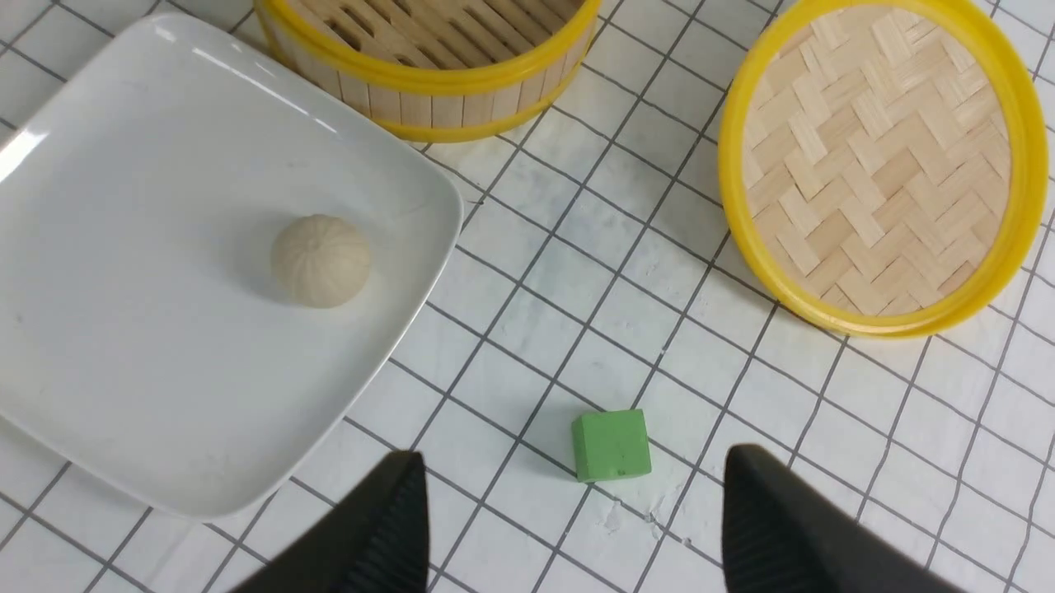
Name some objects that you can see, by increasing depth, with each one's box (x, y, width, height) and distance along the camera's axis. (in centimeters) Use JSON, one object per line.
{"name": "green cube", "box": [572, 409, 79, 74], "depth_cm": 39.2}
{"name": "white plate", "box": [0, 15, 462, 505], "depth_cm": 40.8}
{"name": "bamboo steamer basket", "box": [255, 0, 345, 142], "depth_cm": 41.6}
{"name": "woven bamboo steamer lid", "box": [720, 0, 328, 336], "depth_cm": 48.3}

